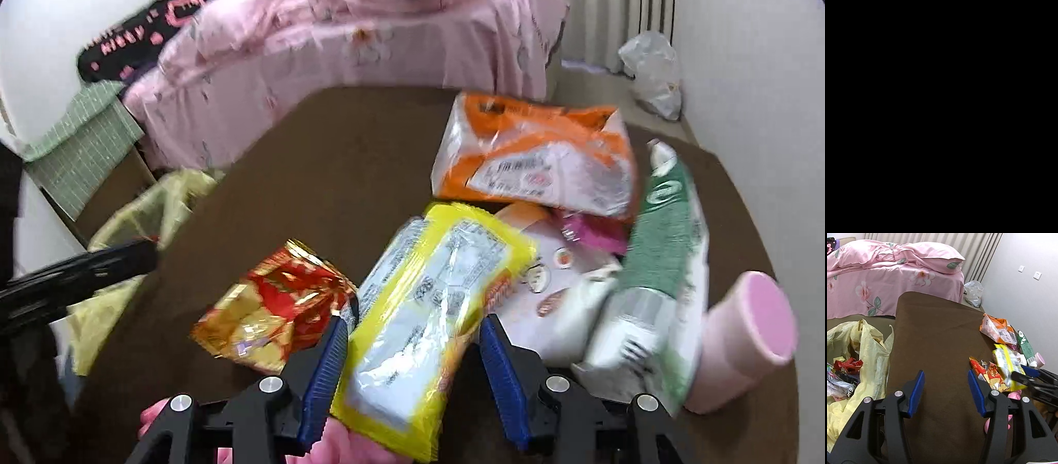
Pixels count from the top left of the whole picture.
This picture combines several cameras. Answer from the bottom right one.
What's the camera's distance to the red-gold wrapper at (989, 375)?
0.175 meters
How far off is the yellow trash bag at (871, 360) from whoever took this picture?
0.154 meters
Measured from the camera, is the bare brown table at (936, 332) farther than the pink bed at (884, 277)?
no
